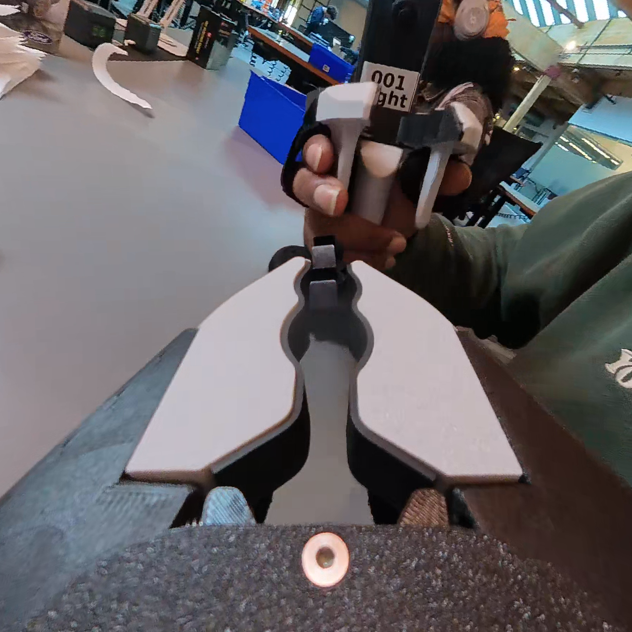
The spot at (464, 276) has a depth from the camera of 36.8 centimeters.
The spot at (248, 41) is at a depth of 394.1 centimeters.
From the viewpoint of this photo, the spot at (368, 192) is 23.3 centimeters away.
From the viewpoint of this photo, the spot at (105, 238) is 29.8 centimeters away.
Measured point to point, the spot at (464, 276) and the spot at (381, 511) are 23.1 centimeters apart.
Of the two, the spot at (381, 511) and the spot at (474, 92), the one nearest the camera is the spot at (381, 511).
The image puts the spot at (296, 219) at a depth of 50.8 centimeters.
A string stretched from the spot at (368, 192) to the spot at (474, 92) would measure 78.1 centimeters.
